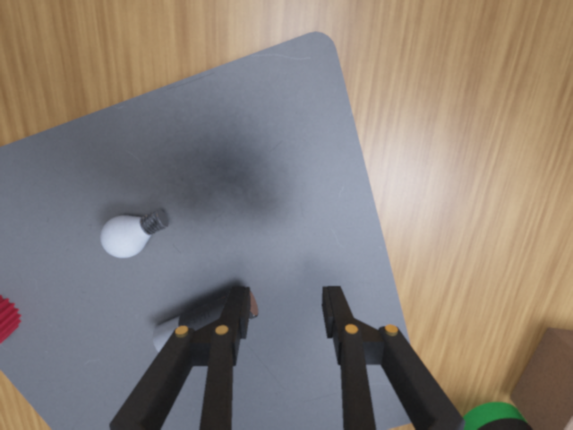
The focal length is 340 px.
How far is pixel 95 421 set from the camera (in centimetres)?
27.4

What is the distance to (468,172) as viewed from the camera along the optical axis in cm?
21.4

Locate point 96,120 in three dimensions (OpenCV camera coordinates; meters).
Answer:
(-0.108, -0.053, 0.191)

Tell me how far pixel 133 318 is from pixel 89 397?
87 millimetres

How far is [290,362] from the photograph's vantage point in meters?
0.26

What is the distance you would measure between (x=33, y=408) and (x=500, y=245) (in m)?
0.37

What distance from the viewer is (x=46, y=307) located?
234 mm

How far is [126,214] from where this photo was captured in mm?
212

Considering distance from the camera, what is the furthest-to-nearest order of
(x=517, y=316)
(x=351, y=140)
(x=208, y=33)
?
1. (x=517, y=316)
2. (x=351, y=140)
3. (x=208, y=33)

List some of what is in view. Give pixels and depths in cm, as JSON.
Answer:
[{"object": "bulb", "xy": [131, 233], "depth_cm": 19.4}]

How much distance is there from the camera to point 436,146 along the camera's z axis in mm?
207

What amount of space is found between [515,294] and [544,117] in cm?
12.6

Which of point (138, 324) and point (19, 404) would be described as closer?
point (138, 324)

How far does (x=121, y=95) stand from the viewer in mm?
189

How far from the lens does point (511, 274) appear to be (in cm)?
24.3

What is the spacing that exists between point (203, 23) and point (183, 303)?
0.17m

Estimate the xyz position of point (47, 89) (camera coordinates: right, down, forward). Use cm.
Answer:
(-13.2, -6.9, 18.6)

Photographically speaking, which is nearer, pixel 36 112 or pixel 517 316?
pixel 36 112
